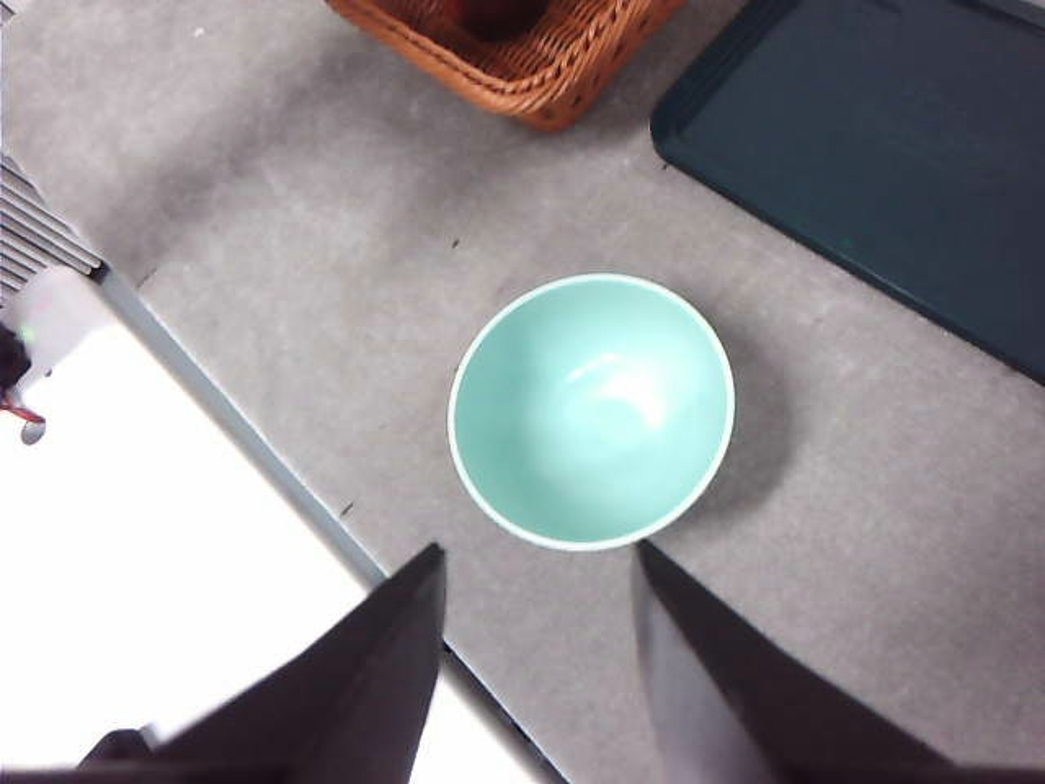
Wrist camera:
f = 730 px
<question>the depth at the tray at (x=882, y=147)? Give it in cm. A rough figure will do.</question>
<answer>It's 36 cm away.</answer>
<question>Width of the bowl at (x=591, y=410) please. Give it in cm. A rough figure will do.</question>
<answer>About 12 cm, judging by the image.</answer>
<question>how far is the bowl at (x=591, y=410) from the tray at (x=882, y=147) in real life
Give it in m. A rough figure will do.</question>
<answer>The distance is about 0.19 m.</answer>
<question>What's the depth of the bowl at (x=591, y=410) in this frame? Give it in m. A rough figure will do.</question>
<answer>It's roughly 0.36 m from the lens.</answer>
